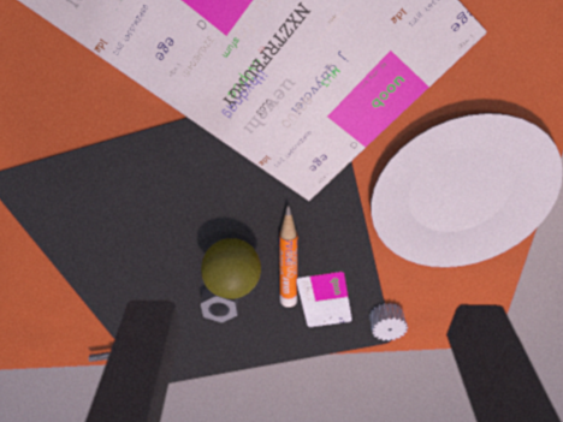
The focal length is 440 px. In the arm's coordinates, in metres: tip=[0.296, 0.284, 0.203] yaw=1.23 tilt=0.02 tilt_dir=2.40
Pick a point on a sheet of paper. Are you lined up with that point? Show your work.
Sheet of paper: at (255, 22)
Where the gripper would land: (290, 34)
Offset right in the image ≈ -0.027 m
Offset up in the image ≈ 0.008 m
Image right, in the arm's axes = (cos(yaw), sin(yaw)) = (cos(1.23), sin(1.23)) = (0.334, 0.942)
Image up, in the arm's axes = (-sin(yaw), cos(yaw)) = (-0.942, 0.334)
Move = offset right × image right + offset up × image up = -0.027 × (0.334, 0.942) + 0.008 × (-0.942, 0.334) = (-0.017, -0.023) m
Target = tip + move = (0.296, 0.284) + (-0.017, -0.023) = (0.279, 0.261) m
Distance to move = √((-0.017)² + (-0.023)²) = 0.029 m
Lined up (within 0.02 m)? 0.029 ≥ 0.02, so no
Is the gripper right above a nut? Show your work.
Nut: at (218, 309)
Where the gripper would land: (290, 34)
Offset right in the image ≈ -0.076 m
Offset up in the image ≈ -0.312 m
Image right, in the arm's axes = (cos(yaw), sin(yaw)) = (cos(1.23), sin(1.23)) = (0.334, 0.942)
Image up, in the arm's axes = (-sin(yaw), cos(yaw)) = (-0.942, 0.334)
Move = offset right × image right + offset up × image up = -0.076 × (0.334, 0.942) + (-0.312) × (-0.942, 0.334) = (0.269, -0.176) m
Target = tip + move = (0.296, 0.284) + (0.269, -0.176) = (0.565, 0.108) m
Distance to move = √(0.269² + (-0.176)²) = 0.321 m
Lined up (within 0.02 m)? 0.321 ≥ 0.02, so no
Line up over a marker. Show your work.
Marker: at (288, 261)
Where the gripper would land: (290, 34)
Offset right in the image ≈ 0.003 m
Offset up in the image ≈ -0.227 m
Image right, in the arm's axes = (cos(yaw), sin(yaw)) = (cos(1.23), sin(1.23)) = (0.334, 0.942)
Image up, in the arm's axes = (-sin(yaw), cos(yaw)) = (-0.942, 0.334)
Move = offset right × image right + offset up × image up = 0.003 × (0.334, 0.942) + (-0.227) × (-0.942, 0.334) = (0.215, -0.073) m
Target = tip + move = (0.296, 0.284) + (0.215, -0.073) = (0.511, 0.211) m
Distance to move = √(0.215² + (-0.073)²) = 0.227 m
Lined up before moving (within 0.02 m)? 0.227 ≥ 0.02, so no
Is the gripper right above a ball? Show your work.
Ball: at (231, 268)
Where the gripper would land: (290, 34)
Offset right in the image ≈ -0.052 m
Offset up in the image ≈ -0.204 m
Image right, in the arm's axes = (cos(yaw), sin(yaw)) = (cos(1.23), sin(1.23)) = (0.334, 0.942)
Image up, in the arm's axes = (-sin(yaw), cos(yaw)) = (-0.942, 0.334)
Move = offset right × image right + offset up × image up = -0.052 × (0.334, 0.942) + (-0.204) × (-0.942, 0.334) = (0.175, -0.117) m
Target = tip + move = (0.296, 0.284) + (0.175, -0.117) = (0.471, 0.167) m
Distance to move = √(0.175² + (-0.117)²) = 0.211 m
Lined up (within 0.02 m)? 0.211 ≥ 0.02, so no
